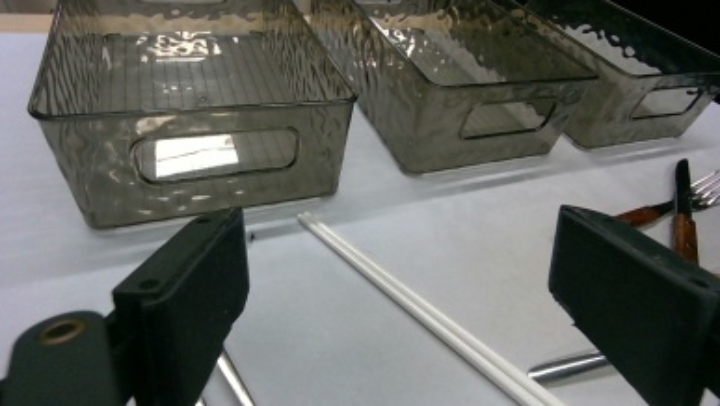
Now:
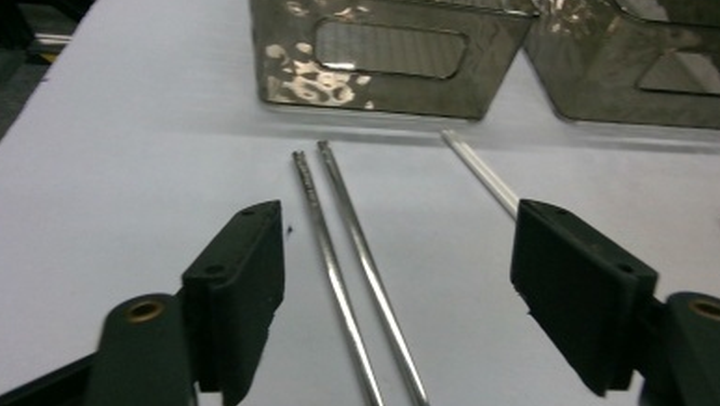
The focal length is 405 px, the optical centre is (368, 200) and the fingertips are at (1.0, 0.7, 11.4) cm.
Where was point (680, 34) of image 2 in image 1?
[479, 91]
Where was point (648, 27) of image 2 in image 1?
[452, 90]
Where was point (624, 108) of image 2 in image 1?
[458, 154]
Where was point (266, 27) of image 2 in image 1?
[74, 158]
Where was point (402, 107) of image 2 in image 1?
[251, 200]
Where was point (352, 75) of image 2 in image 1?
[188, 183]
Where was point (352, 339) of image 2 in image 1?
out of view
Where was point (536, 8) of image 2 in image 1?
[354, 90]
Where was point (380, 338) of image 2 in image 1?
out of view
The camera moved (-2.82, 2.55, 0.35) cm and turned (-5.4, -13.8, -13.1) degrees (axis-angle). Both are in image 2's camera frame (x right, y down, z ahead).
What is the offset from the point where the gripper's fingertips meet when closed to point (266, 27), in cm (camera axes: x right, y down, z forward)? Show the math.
Same point in image 1: (74, 158)
Lens distortion: small
Without the rotation = (74, 158) rotated by (5.4, 13.8, 13.1) degrees = (217, 78)
Parallax in y = 78 − 27 = 51 px
Pixels from centre = 78 − 200 = -122 px
Depth = (focal length × move down − pixels from centre × move ahead) ÷ parallax = (405 × 2.55 − (-122) × 0.35) ÷ 51 = (1032.75 − (-42.7)) ÷ 51 = 1075.45 ÷ 51 = 21.1 cm
Right of the camera = (x − centre x) × depth ÷ focal length = (266 − 368) × 21.1 ÷ 405 = -5.3 cm
Down from the camera = (y − centre y) × depth ÷ focal length = (27 − 200) × 21.1 ÷ 405 = -9.0 cm
Offset = (right, down, depth) − fingertips = (-5.3, -9.0, 21.1) − (1.0, 0.7, 11.4) = (-6.3, -9.7, 9.7) cm
If I closed now, would that point be between the fingertips? no
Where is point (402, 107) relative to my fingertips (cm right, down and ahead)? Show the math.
Same point in image 1: (251, 200)
Lens distortion: small
Without the rotation = (251, 200) rotated by (5.4, 13.8, 13.1) degrees = (358, 148)
Parallax in x = 358 − 402 = -44 px
Pixels from centre = 358 − 368 = -10 px
Depth = (focal length × move right − pixels from centre × move ahead) ÷ parallax = (405 × (-2.82) − (-10) × 0.35) ÷ (-44) = (-1142.1 − (-3.5)) ÷ (-44) = -1138.6 ÷ (-44) = 25.9 cm
Right of the camera = (x − centre x) × depth ÷ focal length = (402 − 368) × 25.9 ÷ 405 = 2.2 cm
Down from the camera = (y − centre y) × depth ÷ focal length = (107 − 200) × 25.9 ÷ 405 = -5.9 cm
Offset = (right, down, depth) − fingertips = (2.2, -5.9, 25.9) − (1.0, 0.7, 11.4) = (1.2, -6.6, 14.5) cm
If I closed now, would that point be between the fingertips? no
